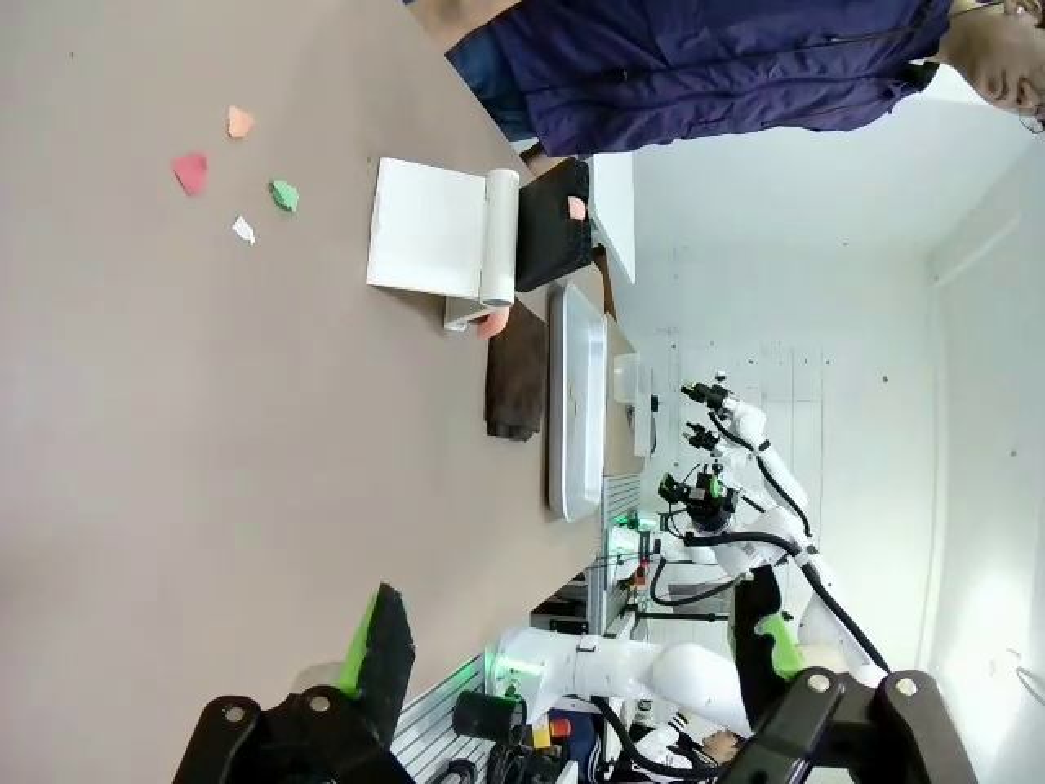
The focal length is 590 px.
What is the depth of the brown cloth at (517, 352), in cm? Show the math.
Physical span ~ 16.1 cm
Edge pixels: (512, 438), (521, 304)
Span in pixels = sqrt((521 - 512)**2 + (438 - 304)**2) = 134 px
Depth = focal length * physical span / span in pixels = 590 * 16.1 / 134 = 70.9 cm
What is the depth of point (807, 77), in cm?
62.9
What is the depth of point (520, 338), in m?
0.70
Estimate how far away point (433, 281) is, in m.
0.42
